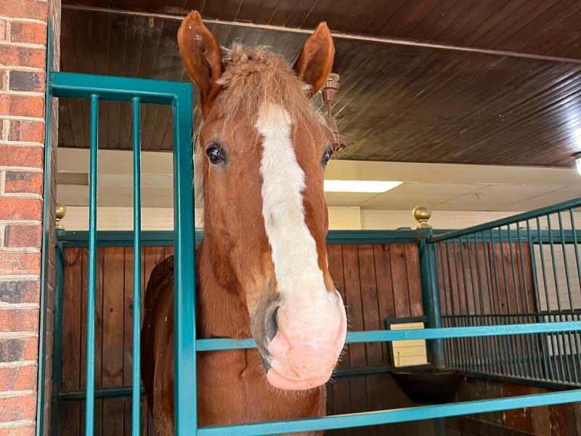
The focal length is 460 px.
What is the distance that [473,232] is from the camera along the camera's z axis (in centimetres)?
275

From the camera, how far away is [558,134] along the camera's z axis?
17.6ft

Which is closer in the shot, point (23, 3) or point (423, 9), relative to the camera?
point (23, 3)

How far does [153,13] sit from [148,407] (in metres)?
2.26

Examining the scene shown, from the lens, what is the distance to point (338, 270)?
3.40 meters

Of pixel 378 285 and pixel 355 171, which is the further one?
pixel 355 171

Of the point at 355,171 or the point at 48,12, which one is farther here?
the point at 355,171

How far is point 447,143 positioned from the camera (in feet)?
18.4

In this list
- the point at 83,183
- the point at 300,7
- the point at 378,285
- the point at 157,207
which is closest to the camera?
the point at 300,7

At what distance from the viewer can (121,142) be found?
16.8ft

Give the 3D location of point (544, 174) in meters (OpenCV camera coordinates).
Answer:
(3.73, -0.64, 6.80)

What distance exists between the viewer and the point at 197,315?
140cm

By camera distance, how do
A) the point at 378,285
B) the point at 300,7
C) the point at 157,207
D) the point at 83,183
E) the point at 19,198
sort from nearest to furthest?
1. the point at 19,198
2. the point at 300,7
3. the point at 378,285
4. the point at 83,183
5. the point at 157,207

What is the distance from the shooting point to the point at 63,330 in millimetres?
2799

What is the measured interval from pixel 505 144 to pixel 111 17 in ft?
15.5

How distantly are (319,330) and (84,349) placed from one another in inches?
98.5

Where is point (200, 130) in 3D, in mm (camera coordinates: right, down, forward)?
(-250, -244, 1288)

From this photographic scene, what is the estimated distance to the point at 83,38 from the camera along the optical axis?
305cm

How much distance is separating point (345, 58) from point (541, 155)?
13.2 ft

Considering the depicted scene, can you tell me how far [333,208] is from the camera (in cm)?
824

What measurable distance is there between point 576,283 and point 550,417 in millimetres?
5279

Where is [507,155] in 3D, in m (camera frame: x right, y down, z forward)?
(2.88, -0.82, 6.14)

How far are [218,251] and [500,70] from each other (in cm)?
341
